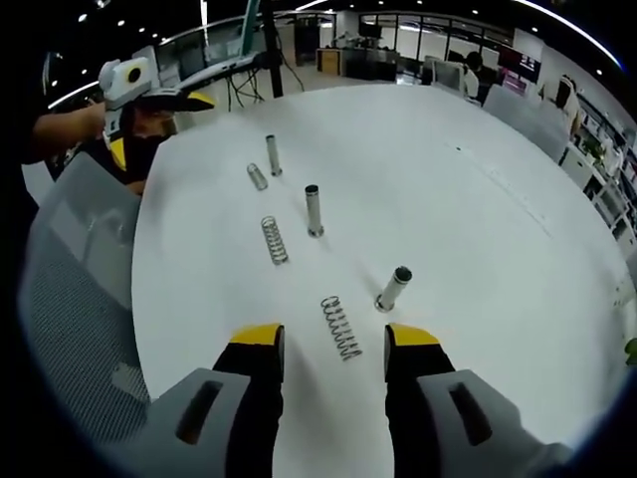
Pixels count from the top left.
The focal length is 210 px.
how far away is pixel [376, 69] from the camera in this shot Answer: approximately 3.637 meters
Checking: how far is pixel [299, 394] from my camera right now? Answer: approximately 0.125 meters
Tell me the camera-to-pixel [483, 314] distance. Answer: approximately 0.153 meters
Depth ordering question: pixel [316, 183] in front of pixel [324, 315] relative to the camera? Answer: no
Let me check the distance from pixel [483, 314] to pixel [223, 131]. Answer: approximately 0.560 meters
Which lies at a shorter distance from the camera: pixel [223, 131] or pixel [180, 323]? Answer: pixel [180, 323]
